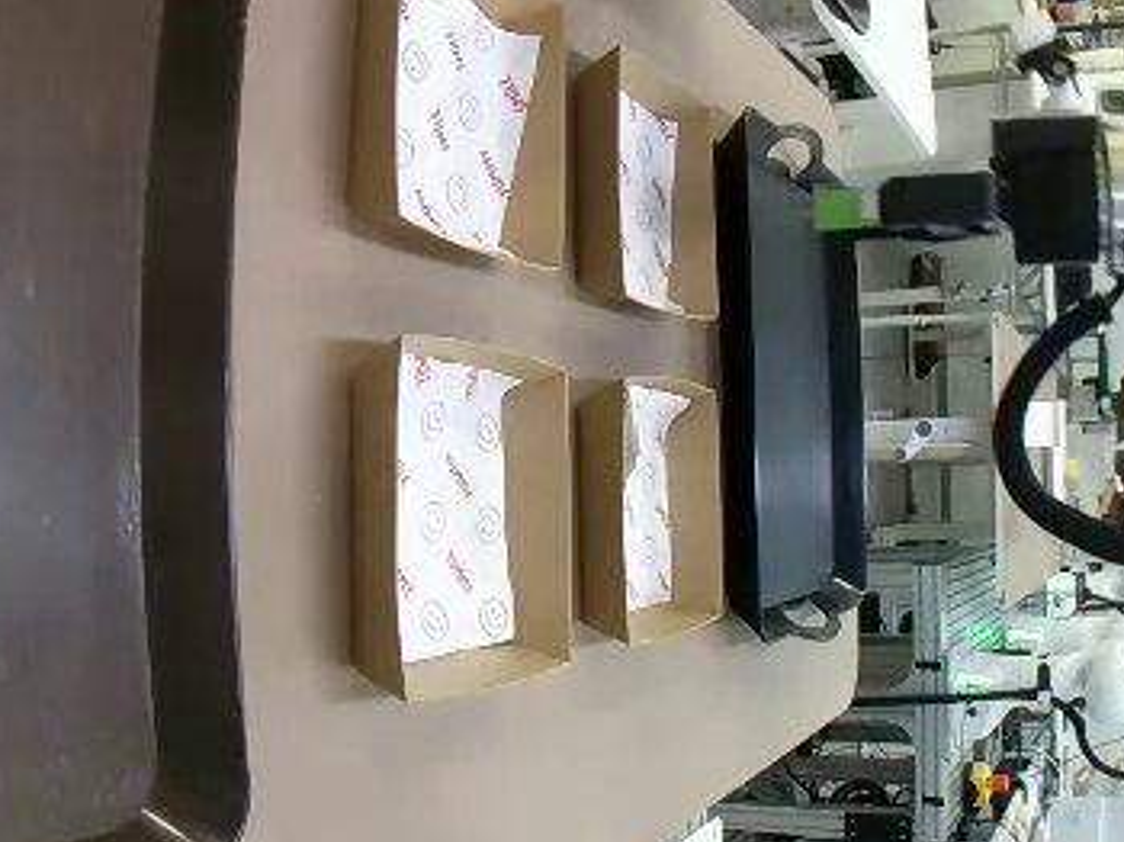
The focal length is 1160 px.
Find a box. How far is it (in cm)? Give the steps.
Location: (534, 406)
Endpoints: (460, 341), (465, 691)
Span in pixels = √((465 − 460)² + (691 − 341)²) = 350 px
Physical span ≈ 15.7 cm
Distance from the camera = focal length × physical span / span in pixels = 1160 × 15.7 / 350 = 52.0 cm
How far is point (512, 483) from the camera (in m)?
0.559
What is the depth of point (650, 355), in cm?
70.5
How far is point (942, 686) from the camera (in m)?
2.522
